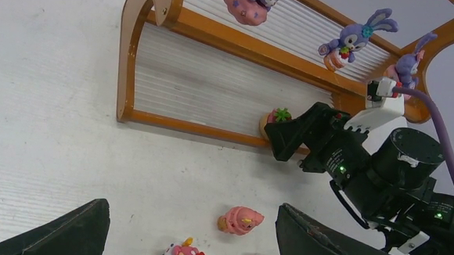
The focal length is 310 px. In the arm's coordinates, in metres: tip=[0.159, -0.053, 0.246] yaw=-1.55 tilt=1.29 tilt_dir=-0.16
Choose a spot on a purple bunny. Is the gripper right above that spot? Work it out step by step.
Purple bunny: pixel (355, 34)
Spot straight below the gripper: (89, 250)
Offset right in the image ≈ 0.240 m
Offset up in the image ≈ 0.257 m
Image right, in the arm's axes = (cos(yaw), sin(yaw)) = (cos(-1.55), sin(-1.55)) = (0.021, -1.000)
Image up, in the arm's axes = (-sin(yaw), cos(yaw)) = (1.000, 0.021)
Move = offset right × image right + offset up × image up = 0.240 × (0.021, -1.000) + 0.257 × (1.000, 0.021) = (0.262, -0.235) m
Goal = tip + move = (0.159, -0.053) + (0.262, -0.235) = (0.421, -0.288) m
Length of the move = √(0.262² + (-0.235)²) = 0.352 m
Lined up (within 0.02 m)? 0.352 ≥ 0.02, so no
